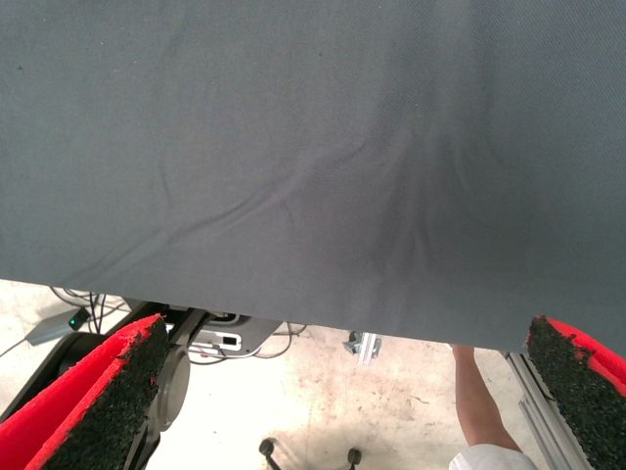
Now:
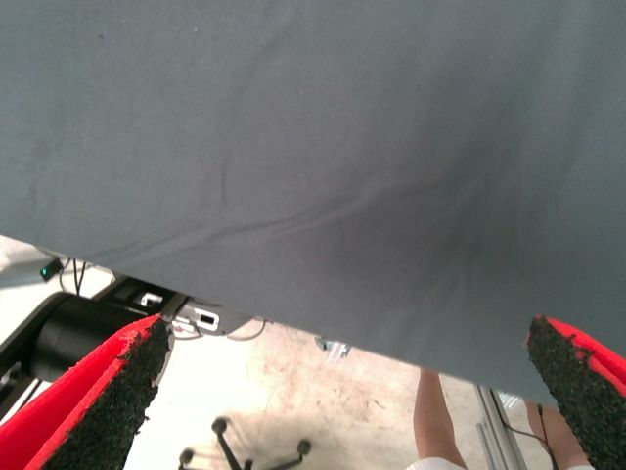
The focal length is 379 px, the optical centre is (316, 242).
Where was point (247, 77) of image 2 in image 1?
[160, 79]
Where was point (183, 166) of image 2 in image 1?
[125, 177]
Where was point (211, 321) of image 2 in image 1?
[234, 342]
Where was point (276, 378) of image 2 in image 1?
[313, 390]
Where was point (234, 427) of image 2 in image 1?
[281, 447]
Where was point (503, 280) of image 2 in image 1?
[460, 231]
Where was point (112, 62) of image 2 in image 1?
[37, 90]
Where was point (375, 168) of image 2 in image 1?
[301, 142]
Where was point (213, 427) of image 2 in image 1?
[261, 450]
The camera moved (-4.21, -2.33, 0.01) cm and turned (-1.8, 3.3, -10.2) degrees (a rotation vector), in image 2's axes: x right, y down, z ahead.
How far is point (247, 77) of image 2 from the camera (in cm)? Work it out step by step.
Same point in image 1: (160, 79)
Lens distortion: small
Without the rotation = (160, 79) rotated by (1.8, -3.3, 10.2) degrees = (165, 32)
Disparity in x = 165 − 247 = -82 px
Pixels from centre = 165 − 316 = -151 px
Depth = (focal length × move right − pixels from centre × move ahead) / disparity = (379 × (-4.21) − (-151) × 0.01) / (-82) = (-1595.59 − (-1.51)) / (-82) = -1594.08 / (-82) = 19.4 cm
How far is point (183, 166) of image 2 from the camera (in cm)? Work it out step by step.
Same point in image 1: (125, 177)
Lens distortion: small
Without the rotation = (125, 177) rotated by (1.8, -3.3, 10.2) degrees = (112, 126)
Disparity in x = 112 − 183 = -71 px
Pixels from centre = 112 − 316 = -204 px
Depth = (focal length × move right − pixels from centre × move ahead) / disparity = (379 × (-4.21) − (-204) × 0.01) / (-71) = (-1595.59 − (-2.04)) / (-71) = -1593.55 / (-71) = 22.4 cm
